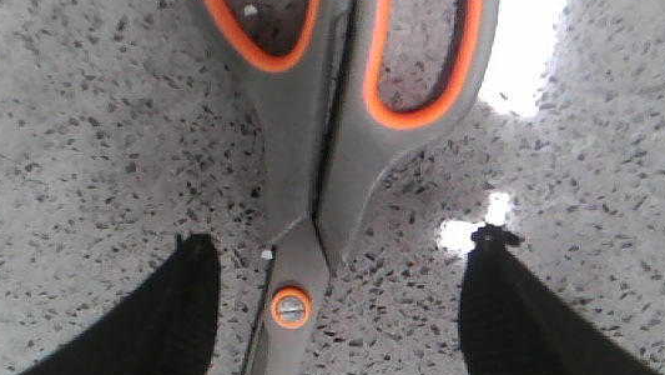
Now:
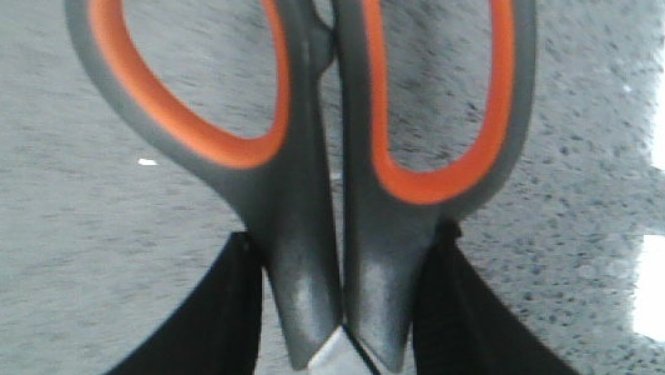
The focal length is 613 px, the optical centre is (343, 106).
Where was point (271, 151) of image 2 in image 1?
moved
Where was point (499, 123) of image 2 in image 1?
moved
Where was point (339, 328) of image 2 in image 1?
moved
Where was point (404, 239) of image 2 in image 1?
moved
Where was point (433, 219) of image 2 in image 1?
moved
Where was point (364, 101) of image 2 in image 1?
moved
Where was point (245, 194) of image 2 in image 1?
moved
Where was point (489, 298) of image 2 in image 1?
on the gripper
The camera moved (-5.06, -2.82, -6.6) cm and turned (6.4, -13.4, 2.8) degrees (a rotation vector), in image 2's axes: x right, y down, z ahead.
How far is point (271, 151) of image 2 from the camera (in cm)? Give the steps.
Match in image 1: it moved, so can't triangulate
Depth ≈ 10.8 cm
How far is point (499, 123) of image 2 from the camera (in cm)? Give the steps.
Match in image 1: it moved, so can't triangulate
Depth ≈ 11.2 cm
